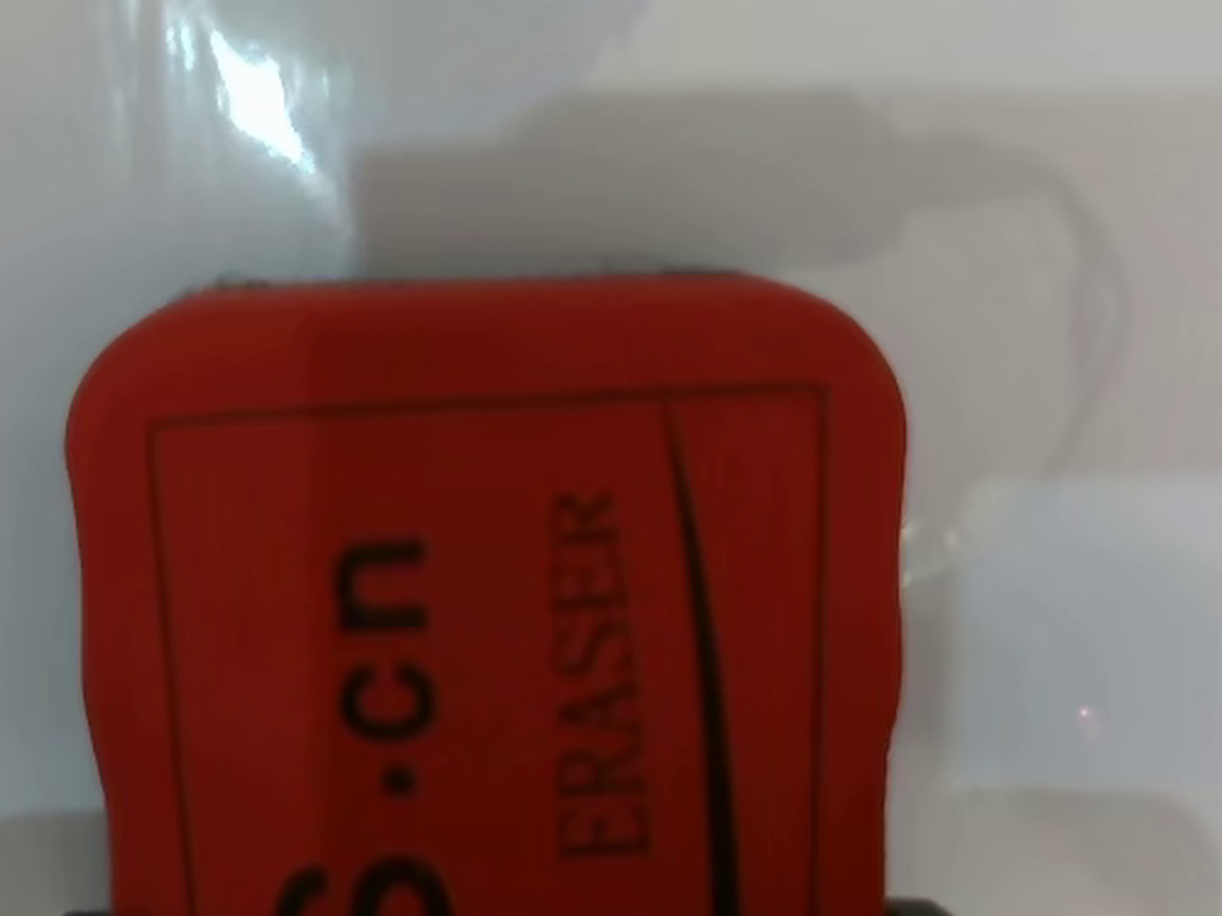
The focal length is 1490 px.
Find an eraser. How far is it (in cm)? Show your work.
Location: (488, 640)
Edge pixels: (91, 726), (892, 726)
Apparent span = 892 - 91 = 801 px
Real span ≈ 5.7 cm
Depth = focal length * real span / apparent span = 1490 * 5.7 / 801 = 10.6 cm
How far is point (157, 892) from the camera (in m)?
0.11
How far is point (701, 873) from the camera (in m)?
0.11
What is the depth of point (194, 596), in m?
0.10
